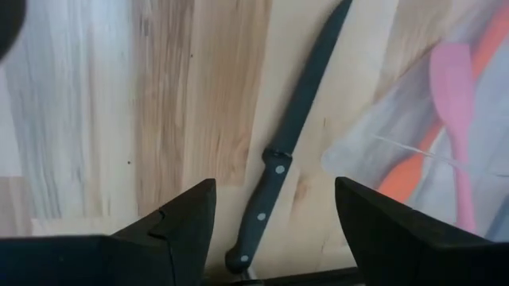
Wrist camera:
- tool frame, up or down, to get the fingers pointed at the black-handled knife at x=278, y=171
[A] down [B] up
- A
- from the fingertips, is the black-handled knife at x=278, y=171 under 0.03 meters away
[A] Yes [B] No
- B
